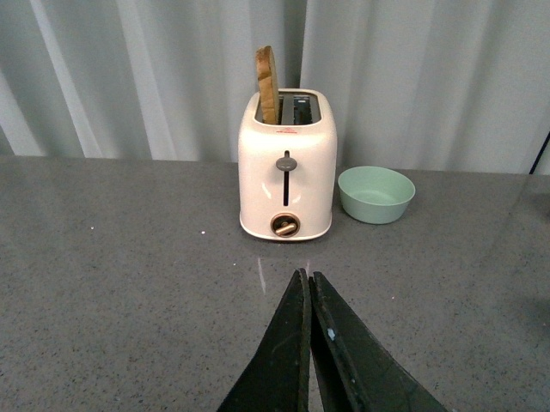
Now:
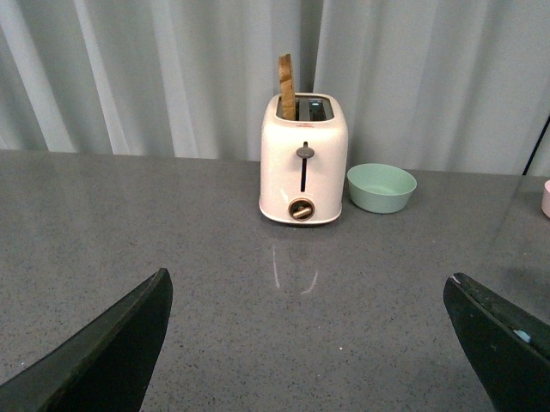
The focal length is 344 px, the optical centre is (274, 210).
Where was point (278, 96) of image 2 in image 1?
[258, 95]
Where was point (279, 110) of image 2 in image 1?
[259, 111]
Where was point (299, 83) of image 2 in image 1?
[284, 77]
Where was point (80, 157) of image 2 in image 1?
[47, 162]
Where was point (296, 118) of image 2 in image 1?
[279, 119]
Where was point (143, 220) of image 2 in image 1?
[110, 237]
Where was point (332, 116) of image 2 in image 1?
[318, 117]
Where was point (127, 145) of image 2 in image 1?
[99, 147]
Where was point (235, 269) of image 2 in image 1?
[210, 298]
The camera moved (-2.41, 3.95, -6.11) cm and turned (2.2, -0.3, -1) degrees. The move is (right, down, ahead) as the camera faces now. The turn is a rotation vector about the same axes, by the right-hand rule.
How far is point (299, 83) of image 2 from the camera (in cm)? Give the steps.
Match in image 1: (284, 77)
Lens distortion: small
Corrected for the turn = (284, 77) rotated by (-2.2, 0.3, 1) degrees = (288, 92)
Disparity in x = 288 - 299 = -11 px
Pixels from centre = 288 - 274 = 14 px
Depth = (focal length × move right - pixels from centre × move ahead) / disparity = (344 × (-2.41) - 14 × (-6.11)) / (-11) = (-829.04 - (-85.54)) / (-11) = -743.5 / (-11) = 67.6 cm
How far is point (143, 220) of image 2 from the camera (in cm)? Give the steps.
Match in image 1: (110, 237)
Lens distortion: small
Corrected for the turn = (110, 237) rotated by (-2.2, 0.3, 1) degrees = (111, 247)
Disparity in x = 111 - 143 = -32 px
Pixels from centre = 111 - 274 = -163 px
Depth = (focal length × move right - pixels from centre × move ahead) / disparity = (344 × (-2.41) - (-163) × (-6.11)) / (-32) = (-829.04 - 995.93) / (-32) = -1824.97 / (-32) = 57.0 cm
